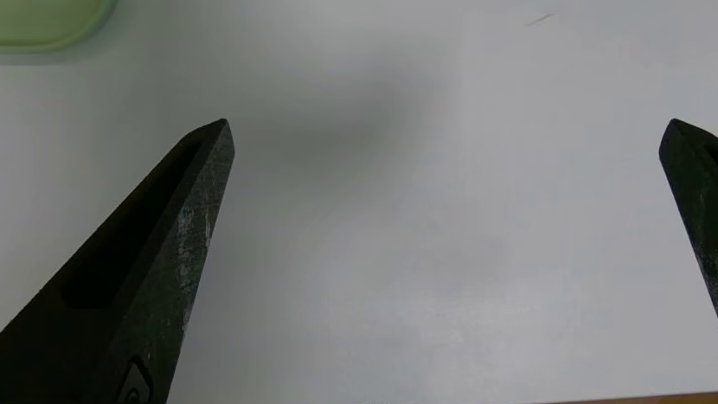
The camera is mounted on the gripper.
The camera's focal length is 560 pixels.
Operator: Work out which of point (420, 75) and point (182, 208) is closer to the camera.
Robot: point (182, 208)
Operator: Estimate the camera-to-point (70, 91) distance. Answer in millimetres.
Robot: 257 mm
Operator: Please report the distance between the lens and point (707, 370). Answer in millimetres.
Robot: 278 mm
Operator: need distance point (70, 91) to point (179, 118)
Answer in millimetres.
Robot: 49 mm
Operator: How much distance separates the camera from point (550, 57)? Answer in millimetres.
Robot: 264 mm
